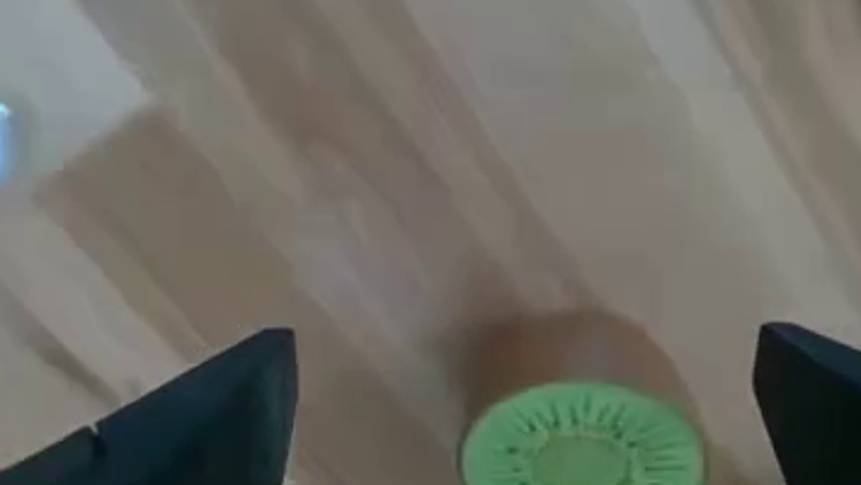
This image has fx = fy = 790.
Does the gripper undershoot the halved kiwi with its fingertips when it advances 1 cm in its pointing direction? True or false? true
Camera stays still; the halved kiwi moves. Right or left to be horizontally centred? left
